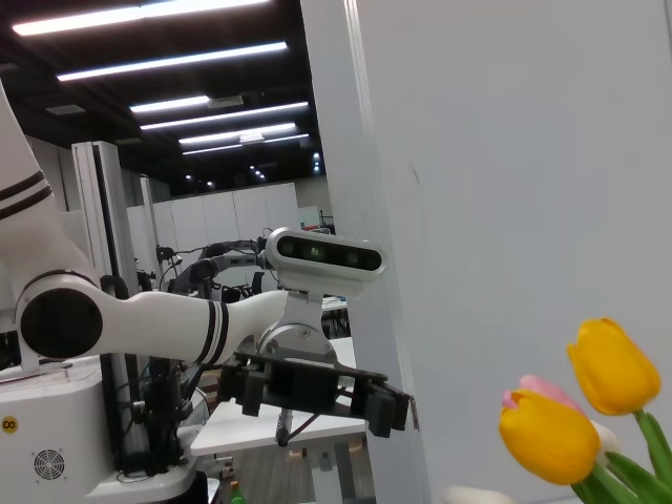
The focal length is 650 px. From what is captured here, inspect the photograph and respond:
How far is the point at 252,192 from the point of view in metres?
6.47

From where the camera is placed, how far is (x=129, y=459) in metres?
1.38

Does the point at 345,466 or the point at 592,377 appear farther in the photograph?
the point at 345,466

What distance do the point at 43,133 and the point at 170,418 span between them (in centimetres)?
536.3

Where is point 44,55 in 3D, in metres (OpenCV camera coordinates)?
(-2.034, -1.419, 4.883)

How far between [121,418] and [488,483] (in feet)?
2.73

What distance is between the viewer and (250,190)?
6467 millimetres

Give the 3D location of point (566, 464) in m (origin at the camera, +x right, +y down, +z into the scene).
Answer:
(0.105, 0.093, 0.279)

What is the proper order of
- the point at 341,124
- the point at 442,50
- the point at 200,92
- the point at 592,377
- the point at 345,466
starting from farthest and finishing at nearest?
1. the point at 200,92
2. the point at 345,466
3. the point at 341,124
4. the point at 442,50
5. the point at 592,377

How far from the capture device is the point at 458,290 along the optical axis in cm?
82.9

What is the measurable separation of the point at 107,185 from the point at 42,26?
11.176ft

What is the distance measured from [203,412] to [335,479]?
368 millimetres

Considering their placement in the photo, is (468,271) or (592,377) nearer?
(592,377)

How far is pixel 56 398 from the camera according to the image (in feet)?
4.29

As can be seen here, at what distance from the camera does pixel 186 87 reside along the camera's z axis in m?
5.97

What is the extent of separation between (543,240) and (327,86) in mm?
673

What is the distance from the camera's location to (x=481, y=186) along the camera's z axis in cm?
81.9

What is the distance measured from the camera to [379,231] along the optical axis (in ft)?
2.80

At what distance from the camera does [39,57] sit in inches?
192.50

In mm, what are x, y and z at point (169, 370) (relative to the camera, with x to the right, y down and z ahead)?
(-313, 261, 1371)

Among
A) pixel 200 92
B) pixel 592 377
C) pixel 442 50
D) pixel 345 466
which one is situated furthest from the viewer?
pixel 200 92

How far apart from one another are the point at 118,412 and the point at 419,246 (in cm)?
86.1

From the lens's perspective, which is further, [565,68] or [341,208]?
[341,208]
